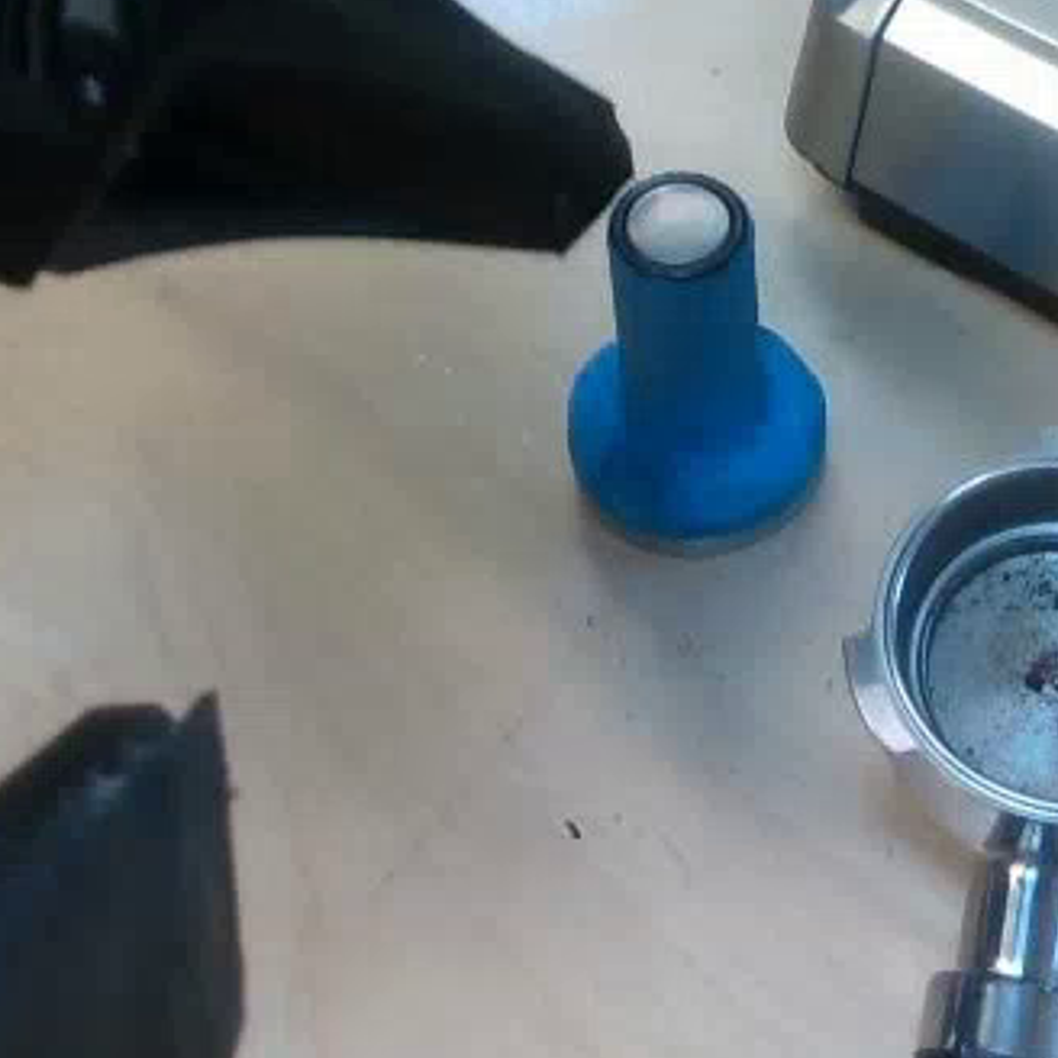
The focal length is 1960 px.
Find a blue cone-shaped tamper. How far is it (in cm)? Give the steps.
Location: (691, 395)
Endpoints: (585, 361), (808, 361)
Size in the image = 808 − 585 = 223 px
Real size ≈ 4.4 cm
Distance from the camera = focal length × real size ÷ size in the image = 1960 × 4.4 ÷ 223 = 38.7 cm
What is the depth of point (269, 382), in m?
0.408
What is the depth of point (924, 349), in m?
0.407
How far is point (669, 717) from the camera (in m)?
0.359
